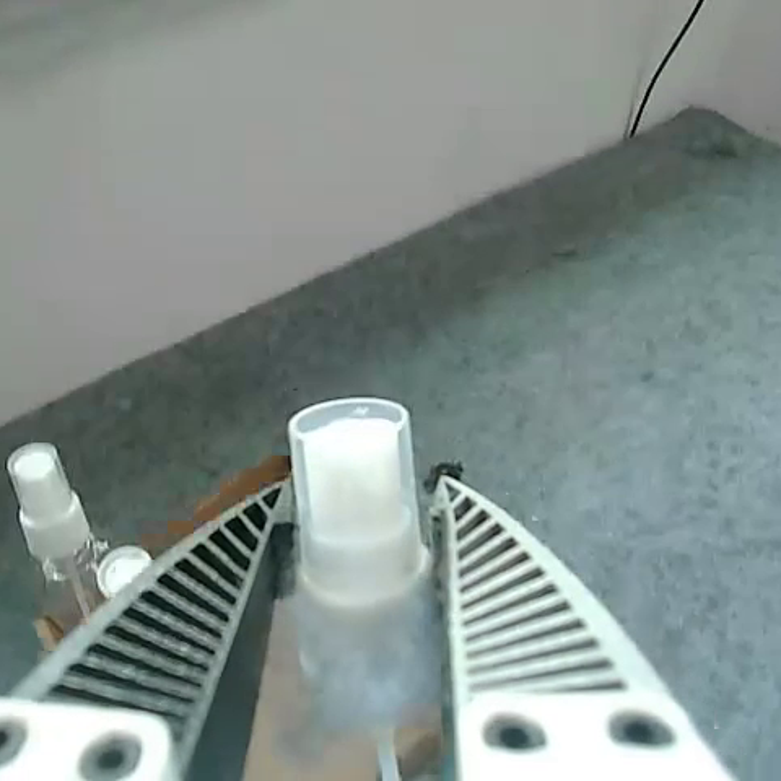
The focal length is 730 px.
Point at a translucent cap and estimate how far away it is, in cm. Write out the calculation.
Pixel: (54, 524)
Edge pixels: (26, 446), (65, 555)
Span in pixels = sqrt((65 - 26)**2 + (555 - 446)**2) = 116 px
Actual span ~ 4.5 cm
Distance from the camera = focal length * actual span / span in pixels = 730 * 4.5 / 116 = 28.3 cm
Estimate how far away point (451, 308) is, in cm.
51.8
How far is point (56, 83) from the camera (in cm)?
38.0
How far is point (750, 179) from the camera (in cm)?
58.9
